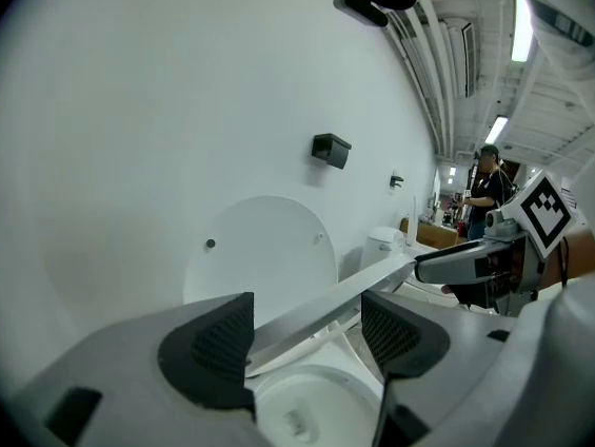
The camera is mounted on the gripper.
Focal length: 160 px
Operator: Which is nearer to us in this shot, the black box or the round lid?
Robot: The round lid, by the look of it.
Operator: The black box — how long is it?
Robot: I'd guess 180 mm.
